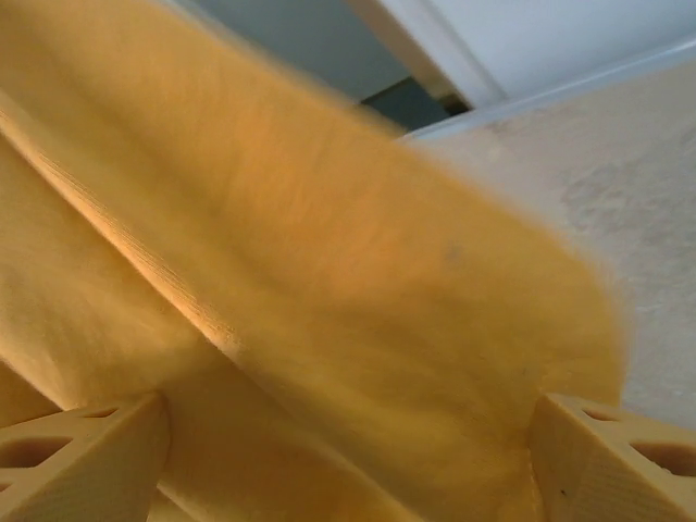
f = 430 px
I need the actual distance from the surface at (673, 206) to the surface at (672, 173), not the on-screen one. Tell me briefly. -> The surface at (672, 173) lies at a distance from the surface at (673, 206) of about 3.5 centimetres.
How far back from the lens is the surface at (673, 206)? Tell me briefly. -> The surface at (673, 206) lies at roughly 34.6 centimetres from the camera.
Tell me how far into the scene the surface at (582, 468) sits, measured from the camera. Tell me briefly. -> The camera is separated from the surface at (582, 468) by 7.4 centimetres.
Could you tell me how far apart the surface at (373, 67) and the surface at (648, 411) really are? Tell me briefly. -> The Euclidean distance from the surface at (373, 67) to the surface at (648, 411) measures 301.5 centimetres.
